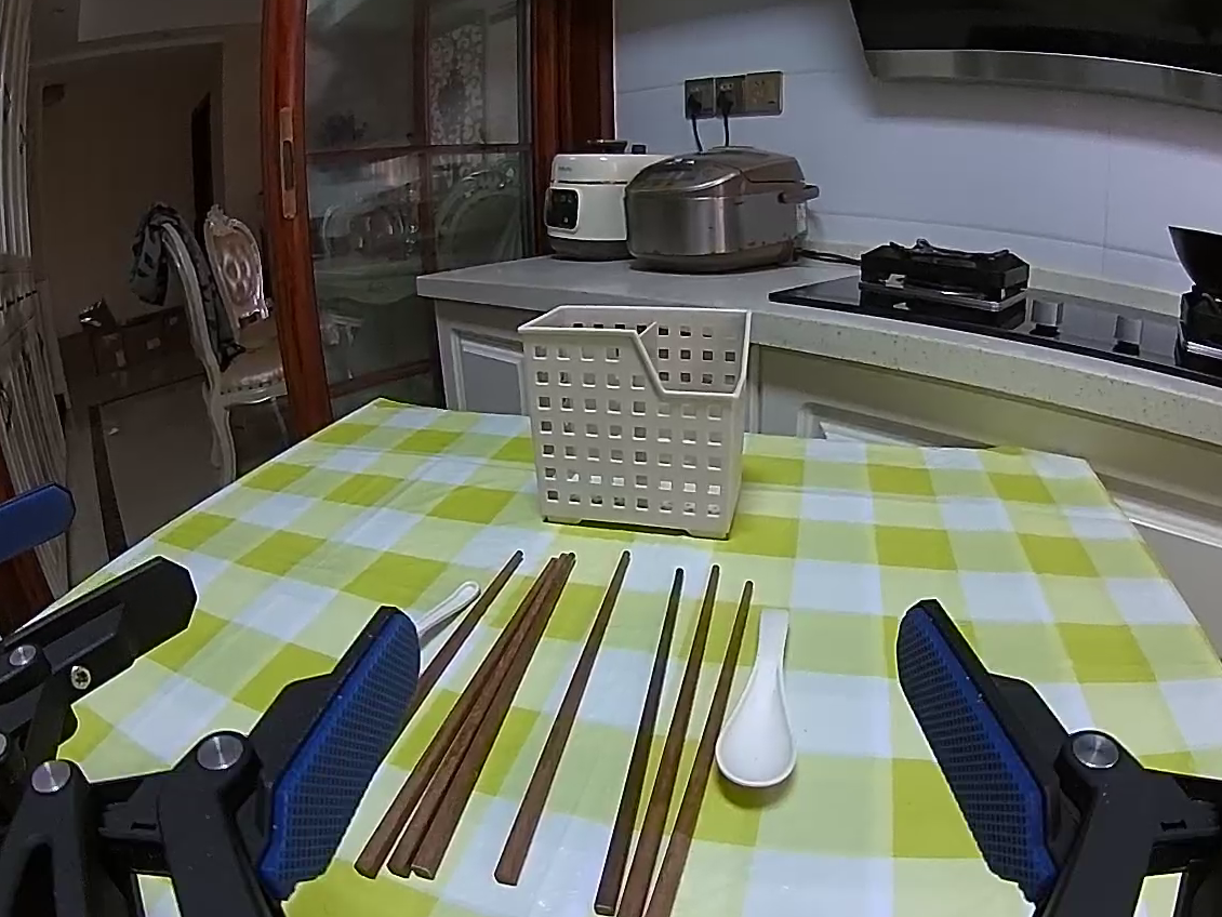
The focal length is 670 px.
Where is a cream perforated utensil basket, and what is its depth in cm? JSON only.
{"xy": [634, 395], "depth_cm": 43.9}
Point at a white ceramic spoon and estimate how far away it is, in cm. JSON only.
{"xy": [754, 752], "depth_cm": 25.7}
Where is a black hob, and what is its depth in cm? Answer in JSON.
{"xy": [1043, 327], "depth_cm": 65.5}
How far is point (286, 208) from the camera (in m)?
1.103
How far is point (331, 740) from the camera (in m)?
0.083
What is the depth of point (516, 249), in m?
1.663
